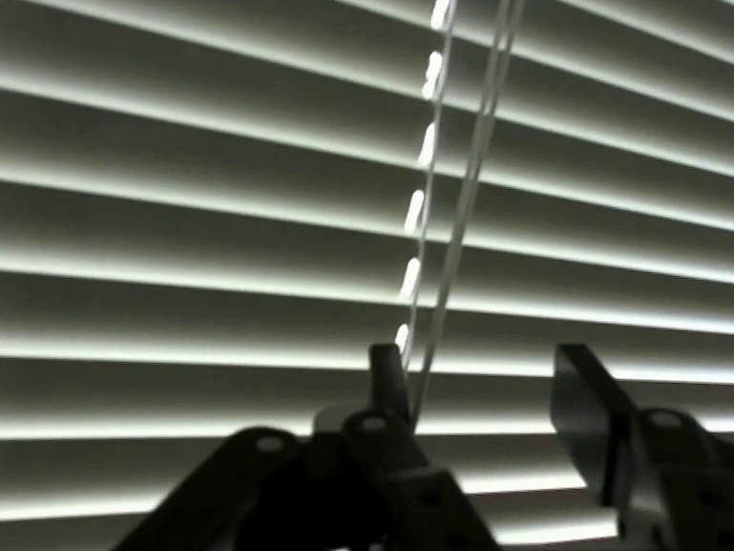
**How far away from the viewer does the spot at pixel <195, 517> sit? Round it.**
Approx. 4 inches

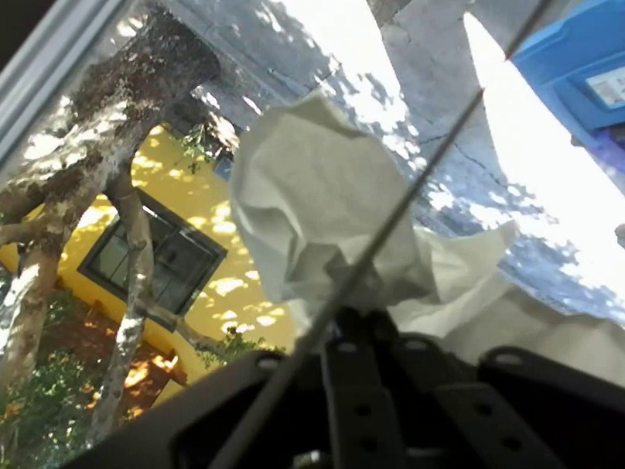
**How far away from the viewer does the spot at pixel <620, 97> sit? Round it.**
Approx. 56 inches

